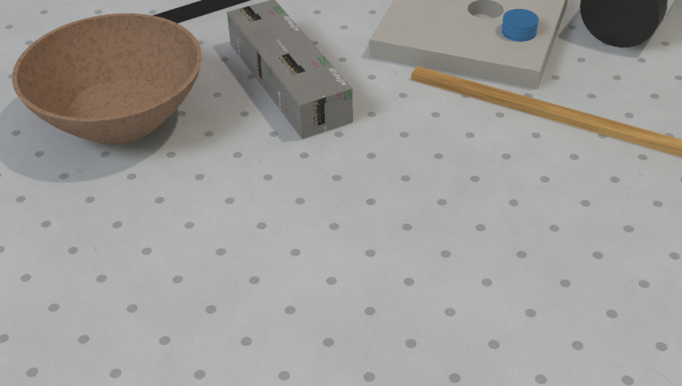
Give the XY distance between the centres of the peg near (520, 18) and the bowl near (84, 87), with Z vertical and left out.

23 centimeters

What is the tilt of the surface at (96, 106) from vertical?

90°

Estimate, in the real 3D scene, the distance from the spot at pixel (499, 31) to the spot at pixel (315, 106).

13 centimeters

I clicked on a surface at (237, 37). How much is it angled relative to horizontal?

90°

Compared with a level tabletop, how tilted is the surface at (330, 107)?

90°

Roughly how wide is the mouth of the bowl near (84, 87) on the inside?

9 centimeters

